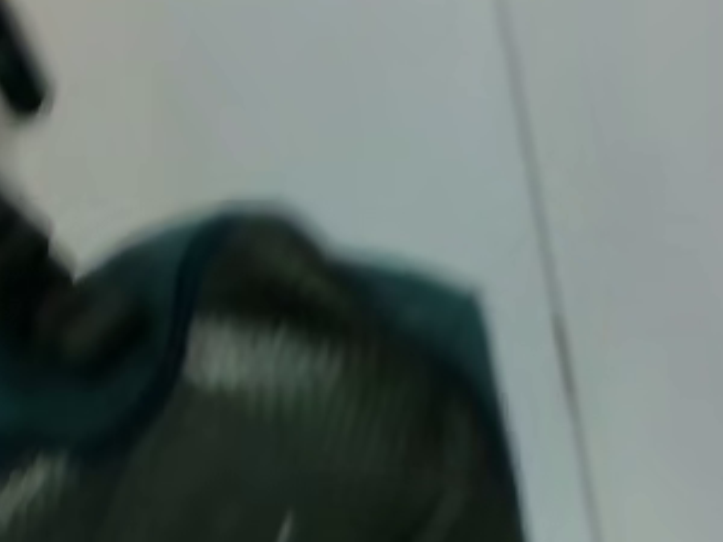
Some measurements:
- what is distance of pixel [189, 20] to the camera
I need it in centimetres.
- It's 92.2 centimetres away.
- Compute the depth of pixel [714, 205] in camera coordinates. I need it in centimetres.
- 61.2 centimetres.
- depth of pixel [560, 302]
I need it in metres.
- I'd say 0.699 metres.
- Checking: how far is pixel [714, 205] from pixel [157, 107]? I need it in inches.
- Looks like 18.7 inches.
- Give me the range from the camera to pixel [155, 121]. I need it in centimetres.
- Around 99.0 centimetres.
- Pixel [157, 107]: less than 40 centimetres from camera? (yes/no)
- no
